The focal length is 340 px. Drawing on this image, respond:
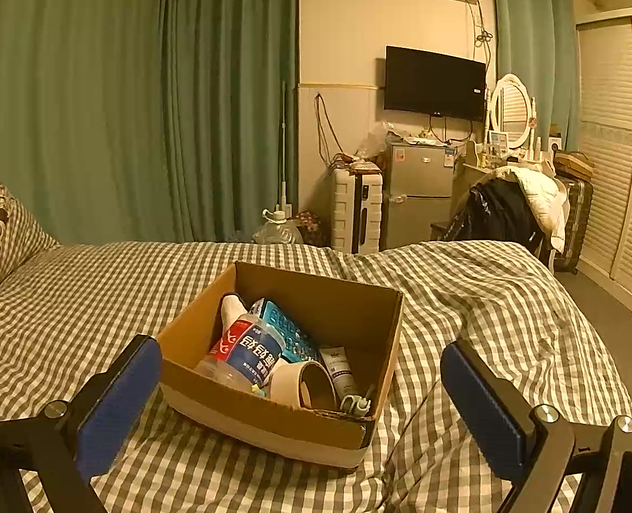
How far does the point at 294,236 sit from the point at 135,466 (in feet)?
5.061

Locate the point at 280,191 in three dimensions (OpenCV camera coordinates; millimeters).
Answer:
(-243, -449, 2268)

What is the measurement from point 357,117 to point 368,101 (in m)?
0.133

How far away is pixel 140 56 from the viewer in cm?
151.9

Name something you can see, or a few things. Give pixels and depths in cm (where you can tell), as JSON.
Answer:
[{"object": "teal pack", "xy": [290, 332]}, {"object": "tape roll", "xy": [308, 382]}, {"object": "water bottle", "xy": [252, 350]}, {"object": "open cardboard box", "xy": [360, 306], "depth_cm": 40.0}, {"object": "white tube", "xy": [340, 370], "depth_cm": 38.9}]

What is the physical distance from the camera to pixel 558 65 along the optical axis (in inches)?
69.15

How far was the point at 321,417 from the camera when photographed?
23.6 centimetres

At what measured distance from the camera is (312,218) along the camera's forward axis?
2.129m

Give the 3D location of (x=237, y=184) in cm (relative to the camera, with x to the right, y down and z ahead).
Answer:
(-54.2, -49.7, 224.3)

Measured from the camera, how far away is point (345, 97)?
1.994 metres

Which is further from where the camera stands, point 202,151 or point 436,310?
point 202,151

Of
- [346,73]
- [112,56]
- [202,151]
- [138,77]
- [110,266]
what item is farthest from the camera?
[202,151]

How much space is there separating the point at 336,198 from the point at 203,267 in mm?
1290

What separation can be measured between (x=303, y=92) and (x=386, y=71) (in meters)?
0.558

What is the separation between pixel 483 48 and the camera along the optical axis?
1.833 meters

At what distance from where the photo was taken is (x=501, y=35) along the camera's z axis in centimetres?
174.7

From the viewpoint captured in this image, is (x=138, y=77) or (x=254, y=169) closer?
(x=138, y=77)

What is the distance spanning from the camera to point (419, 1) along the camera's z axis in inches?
67.57
